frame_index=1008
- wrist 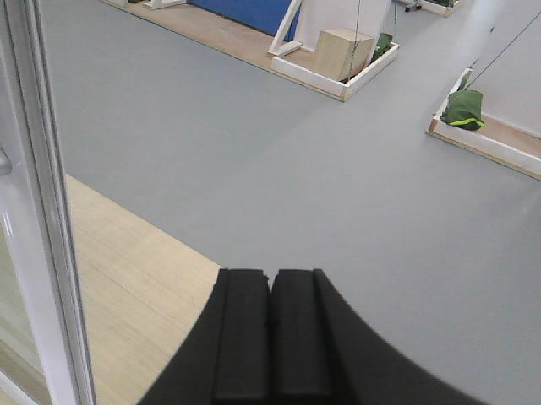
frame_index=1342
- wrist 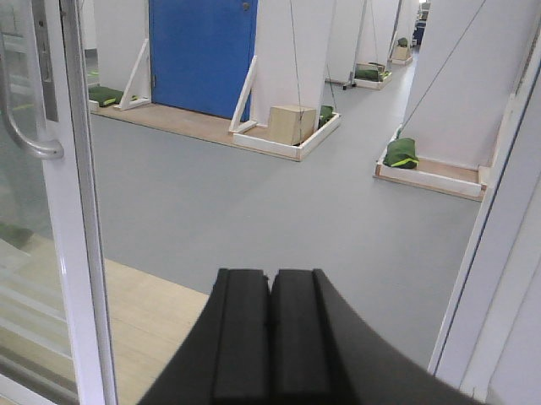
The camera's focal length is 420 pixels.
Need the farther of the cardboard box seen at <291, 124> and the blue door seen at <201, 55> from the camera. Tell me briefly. It would be the blue door.
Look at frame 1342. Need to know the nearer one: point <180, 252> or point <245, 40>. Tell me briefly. Point <180, 252> sits closer.
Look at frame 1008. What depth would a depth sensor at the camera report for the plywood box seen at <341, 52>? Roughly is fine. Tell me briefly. 2.4 m or so.
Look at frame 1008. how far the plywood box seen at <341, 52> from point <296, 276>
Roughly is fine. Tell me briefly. That's roughly 2.5 m.
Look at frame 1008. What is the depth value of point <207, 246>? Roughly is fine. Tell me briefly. Approximately 1.4 m.
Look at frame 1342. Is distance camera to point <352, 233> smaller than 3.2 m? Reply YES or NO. YES
